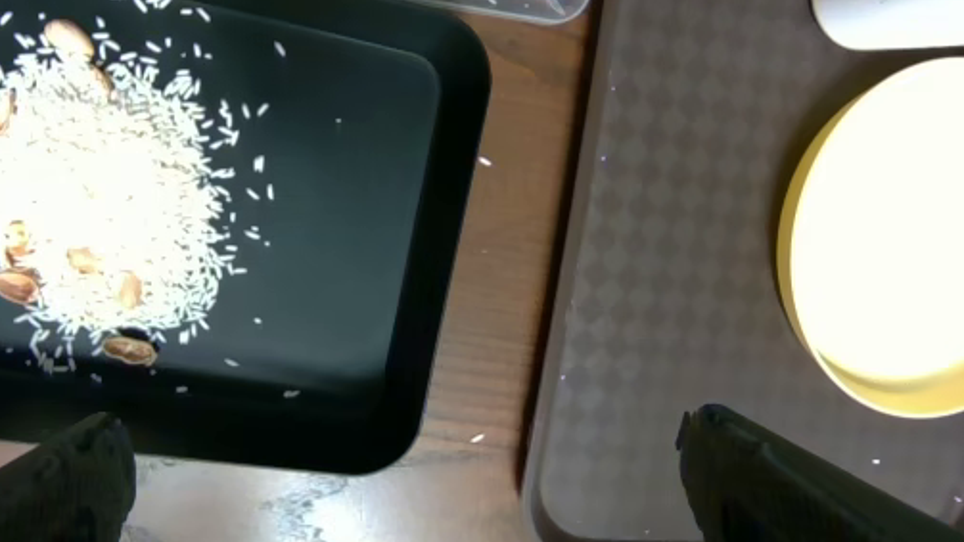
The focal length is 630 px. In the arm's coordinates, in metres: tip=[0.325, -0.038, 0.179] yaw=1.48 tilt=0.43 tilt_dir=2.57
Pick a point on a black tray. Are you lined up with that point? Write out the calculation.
Black tray: at (372, 89)
Spot straight below the gripper: (313, 267)
Offset right in the picture ≈ 0.026 m
Offset up in the picture ≈ 0.079 m
Picture right, in the arm's axes = (cos(yaw), sin(yaw)) = (cos(1.48), sin(1.48)) = (0.091, 0.996)
Picture up, in the arm's axes = (-sin(yaw), cos(yaw)) = (-0.996, 0.091)
Move = offset right × picture right + offset up × picture up = 0.026 × (0.091, 0.996) + 0.079 × (-0.996, 0.091) = (-0.076, 0.033) m
Goal = tip + move = (0.325, -0.038) + (-0.076, 0.033) = (0.249, -0.005) m
Length of the move = √((-0.076)² + 0.033²) = 0.083 m
Lined up (within 0.02 m)? 0.083 ≥ 0.02, so no
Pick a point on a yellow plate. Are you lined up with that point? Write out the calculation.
Yellow plate: at (892, 248)
Spot straight below the gripper: (313, 267)
Offset right in the picture ≈ 0.305 m
Offset up in the picture ≈ 0.005 m
Picture right, in the arm's axes = (cos(yaw), sin(yaw)) = (cos(1.48), sin(1.48)) = (0.091, 0.996)
Picture up, in the arm's axes = (-sin(yaw), cos(yaw)) = (-0.996, 0.091)
Move = offset right × picture right + offset up × picture up = 0.305 × (0.091, 0.996) + 0.005 × (-0.996, 0.091) = (0.023, 0.304) m
Goal = tip + move = (0.325, -0.038) + (0.023, 0.304) = (0.348, 0.266) m
Length of the move = √(0.023² + 0.304²) = 0.305 m
Lined up (within 0.02 m)? 0.305 ≥ 0.02, so no
